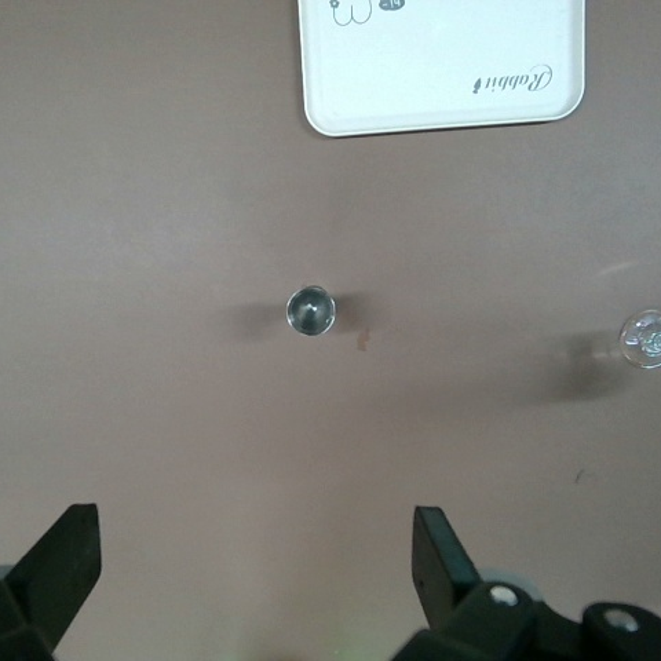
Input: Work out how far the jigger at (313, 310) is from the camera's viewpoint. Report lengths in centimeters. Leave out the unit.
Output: 53.2
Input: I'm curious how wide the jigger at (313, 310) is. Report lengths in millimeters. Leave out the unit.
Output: 48
